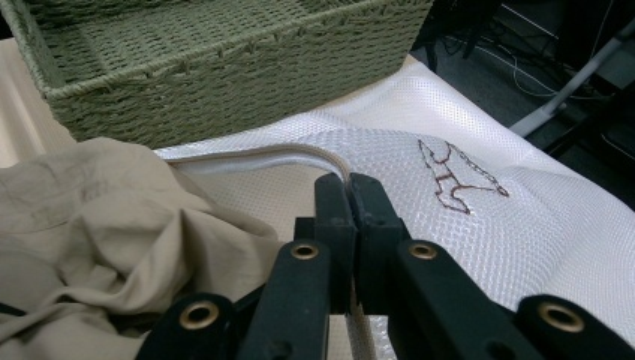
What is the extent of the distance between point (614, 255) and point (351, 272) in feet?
1.258

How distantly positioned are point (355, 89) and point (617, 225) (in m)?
0.325

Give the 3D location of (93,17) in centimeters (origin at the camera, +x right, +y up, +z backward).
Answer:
(-27.6, 20.1, -39.9)

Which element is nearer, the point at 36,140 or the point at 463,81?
the point at 36,140

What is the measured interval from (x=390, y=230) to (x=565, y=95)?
1.682m

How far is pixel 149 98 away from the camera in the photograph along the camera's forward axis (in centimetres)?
23.3

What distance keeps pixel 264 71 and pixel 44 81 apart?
5.97 inches

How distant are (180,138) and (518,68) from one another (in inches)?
72.66

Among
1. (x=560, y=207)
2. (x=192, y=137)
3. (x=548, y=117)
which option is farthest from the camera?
(x=548, y=117)

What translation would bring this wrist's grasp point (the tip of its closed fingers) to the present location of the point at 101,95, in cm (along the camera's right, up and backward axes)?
(-14.9, 6.1, -9.7)

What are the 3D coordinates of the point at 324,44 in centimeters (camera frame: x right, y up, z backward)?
(0.7, 12.8, -30.7)

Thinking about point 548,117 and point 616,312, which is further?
point 548,117

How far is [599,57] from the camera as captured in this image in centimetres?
121.7

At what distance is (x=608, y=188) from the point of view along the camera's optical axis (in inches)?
49.12

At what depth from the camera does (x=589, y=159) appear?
1320 mm

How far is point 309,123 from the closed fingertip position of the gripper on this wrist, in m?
0.263

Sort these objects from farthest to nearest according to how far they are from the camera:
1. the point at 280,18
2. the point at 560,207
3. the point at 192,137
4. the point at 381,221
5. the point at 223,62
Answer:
the point at 280,18
the point at 560,207
the point at 192,137
the point at 223,62
the point at 381,221

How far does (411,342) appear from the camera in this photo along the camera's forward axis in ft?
0.218

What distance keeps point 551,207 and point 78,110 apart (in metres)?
0.422

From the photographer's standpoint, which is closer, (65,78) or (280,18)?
(65,78)

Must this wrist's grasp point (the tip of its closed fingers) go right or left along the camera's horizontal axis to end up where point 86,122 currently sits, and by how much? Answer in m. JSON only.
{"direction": "left", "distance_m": 0.163}

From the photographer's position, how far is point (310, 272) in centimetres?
6.5

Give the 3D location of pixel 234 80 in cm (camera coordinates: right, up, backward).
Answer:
(-6.8, 8.2, -26.9)

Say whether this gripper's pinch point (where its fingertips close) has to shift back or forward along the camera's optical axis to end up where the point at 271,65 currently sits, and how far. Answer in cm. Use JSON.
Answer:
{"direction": "forward", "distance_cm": 17.1}

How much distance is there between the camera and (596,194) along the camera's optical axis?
1.211 feet

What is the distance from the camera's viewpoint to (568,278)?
30.1 cm

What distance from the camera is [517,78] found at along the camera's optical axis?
5.194 ft
